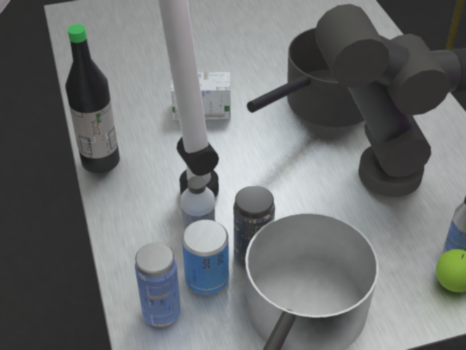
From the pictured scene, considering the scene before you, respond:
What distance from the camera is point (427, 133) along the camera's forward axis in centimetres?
147.2

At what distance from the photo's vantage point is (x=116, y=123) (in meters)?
1.499

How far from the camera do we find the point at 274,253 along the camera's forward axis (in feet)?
3.964

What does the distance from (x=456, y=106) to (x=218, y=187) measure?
558 mm

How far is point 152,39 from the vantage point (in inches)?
67.41

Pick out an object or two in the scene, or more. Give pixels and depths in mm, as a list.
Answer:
- pot [309,282]: 1205 mm

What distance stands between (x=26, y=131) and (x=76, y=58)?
158.7cm

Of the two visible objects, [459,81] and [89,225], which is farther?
[89,225]

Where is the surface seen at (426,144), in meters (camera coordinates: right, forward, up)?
(0.339, 1.273, 0.054)

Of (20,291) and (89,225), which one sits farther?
(20,291)

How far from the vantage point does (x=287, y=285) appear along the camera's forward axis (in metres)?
1.201

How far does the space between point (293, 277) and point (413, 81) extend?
1.226 ft

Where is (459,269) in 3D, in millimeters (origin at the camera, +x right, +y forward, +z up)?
(361, 1153, -150)

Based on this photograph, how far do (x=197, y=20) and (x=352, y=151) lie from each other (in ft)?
1.861

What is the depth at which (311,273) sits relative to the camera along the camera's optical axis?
1.218 metres

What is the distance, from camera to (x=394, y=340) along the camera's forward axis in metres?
1.130

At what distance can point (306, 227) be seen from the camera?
46.70 inches
